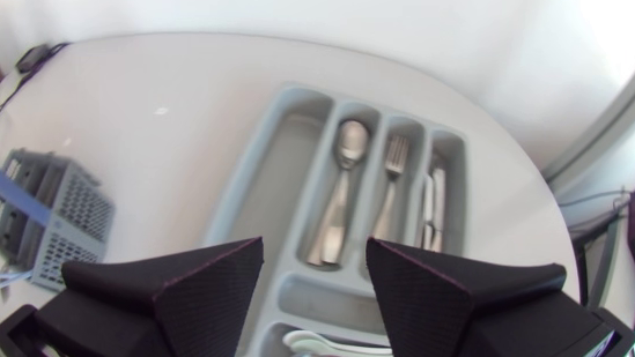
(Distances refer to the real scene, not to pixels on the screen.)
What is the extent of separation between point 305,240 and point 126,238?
0.241 meters

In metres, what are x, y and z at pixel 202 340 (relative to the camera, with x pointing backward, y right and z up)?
(-0.063, -0.035, -0.049)

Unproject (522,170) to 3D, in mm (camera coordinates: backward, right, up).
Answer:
(-395, 394, 14)

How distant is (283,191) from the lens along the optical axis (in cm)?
33.2

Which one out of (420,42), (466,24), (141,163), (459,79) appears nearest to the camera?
(141,163)

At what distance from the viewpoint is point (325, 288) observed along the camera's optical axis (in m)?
0.271

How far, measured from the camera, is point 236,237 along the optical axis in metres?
0.297

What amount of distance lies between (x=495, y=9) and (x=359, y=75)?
0.327 meters

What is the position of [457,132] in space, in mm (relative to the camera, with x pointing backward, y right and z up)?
(-339, 202, 66)

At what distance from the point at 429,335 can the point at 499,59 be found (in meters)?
0.612

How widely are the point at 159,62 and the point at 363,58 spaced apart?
44.6 centimetres

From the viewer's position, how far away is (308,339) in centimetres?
23.2

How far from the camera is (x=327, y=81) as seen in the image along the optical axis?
1.481 ft

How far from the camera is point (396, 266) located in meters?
0.089

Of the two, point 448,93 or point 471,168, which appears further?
point 448,93

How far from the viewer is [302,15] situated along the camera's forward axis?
1.570 ft

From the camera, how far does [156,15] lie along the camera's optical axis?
494mm

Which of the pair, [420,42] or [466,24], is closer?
[466,24]

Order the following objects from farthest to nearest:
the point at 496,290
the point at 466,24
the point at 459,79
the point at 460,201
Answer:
the point at 459,79, the point at 466,24, the point at 460,201, the point at 496,290

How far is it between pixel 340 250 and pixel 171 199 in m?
0.228

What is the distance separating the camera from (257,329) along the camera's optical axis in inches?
8.45

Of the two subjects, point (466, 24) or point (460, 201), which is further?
point (466, 24)

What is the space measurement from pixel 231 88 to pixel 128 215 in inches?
10.66
